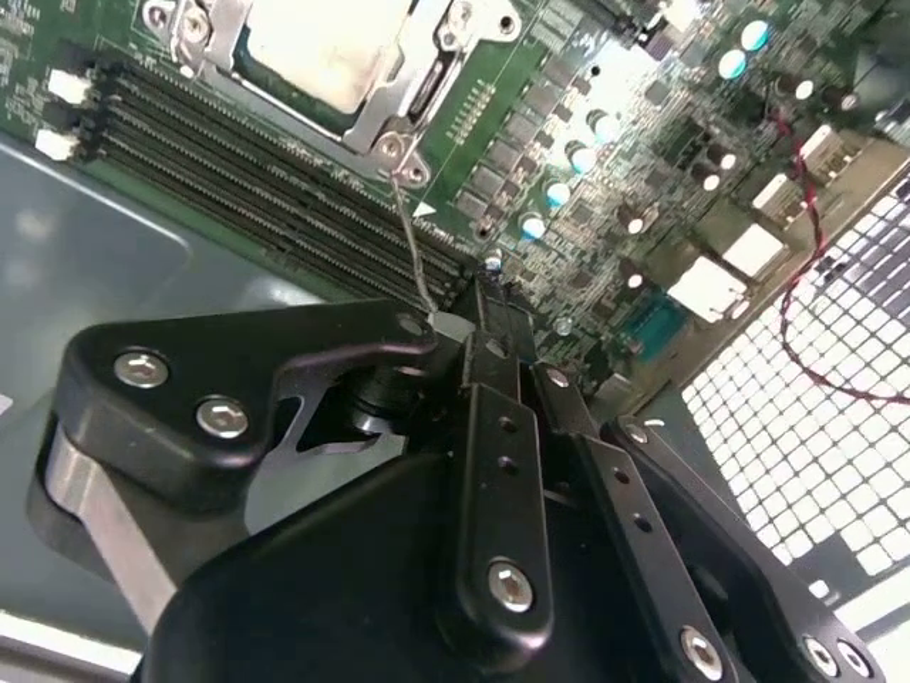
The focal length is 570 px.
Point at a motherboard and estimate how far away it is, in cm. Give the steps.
Location: (592, 152)
Edge pixels: (130, 197), (872, 197)
Size in the image = 872 − 130 = 742 px
Real size ≈ 24.6 cm
Distance from the camera = focal length × real size / size in the image = 570 × 24.6 / 742 = 18.9 cm
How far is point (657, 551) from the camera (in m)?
0.078
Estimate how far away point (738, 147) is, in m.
0.191
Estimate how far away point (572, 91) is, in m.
0.184
